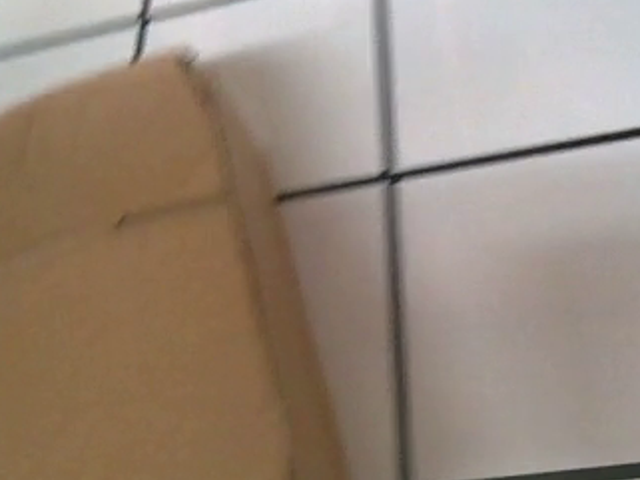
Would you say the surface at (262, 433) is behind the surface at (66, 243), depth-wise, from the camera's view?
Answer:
nope
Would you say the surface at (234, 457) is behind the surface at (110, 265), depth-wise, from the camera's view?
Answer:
nope
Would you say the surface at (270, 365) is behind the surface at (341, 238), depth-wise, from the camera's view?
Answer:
nope
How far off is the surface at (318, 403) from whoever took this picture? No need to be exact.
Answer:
approximately 22 centimetres
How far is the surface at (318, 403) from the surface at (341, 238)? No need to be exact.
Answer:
approximately 6 centimetres
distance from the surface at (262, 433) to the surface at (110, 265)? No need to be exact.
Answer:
approximately 9 centimetres
